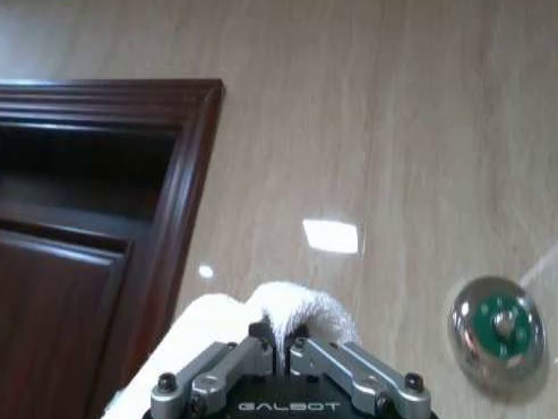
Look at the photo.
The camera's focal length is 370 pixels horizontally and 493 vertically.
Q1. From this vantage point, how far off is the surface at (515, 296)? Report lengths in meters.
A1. 0.407 m.

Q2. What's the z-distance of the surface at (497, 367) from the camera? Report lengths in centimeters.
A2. 39.6 cm.

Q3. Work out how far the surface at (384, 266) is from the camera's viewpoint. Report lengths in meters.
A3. 0.477 m.

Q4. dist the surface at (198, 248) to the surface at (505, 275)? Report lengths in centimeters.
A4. 39.9 cm.

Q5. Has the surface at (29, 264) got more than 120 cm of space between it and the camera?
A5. No.

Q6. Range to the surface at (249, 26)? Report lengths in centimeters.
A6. 67.3 cm.

